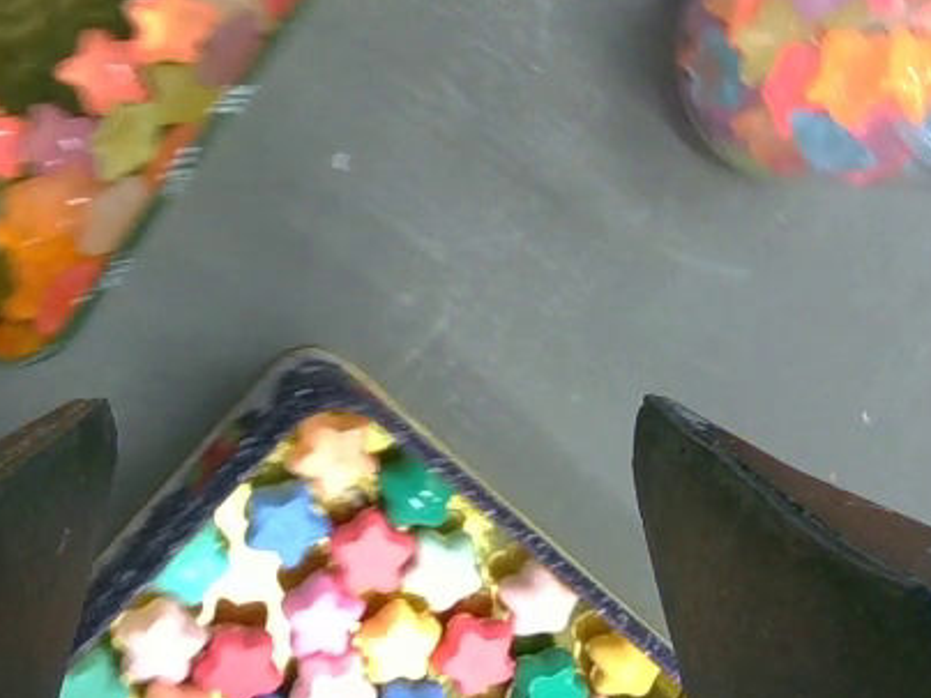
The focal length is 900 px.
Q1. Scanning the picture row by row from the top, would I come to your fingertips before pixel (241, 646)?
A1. yes

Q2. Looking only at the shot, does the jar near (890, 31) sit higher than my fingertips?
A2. yes

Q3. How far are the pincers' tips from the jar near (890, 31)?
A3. 5.3 in

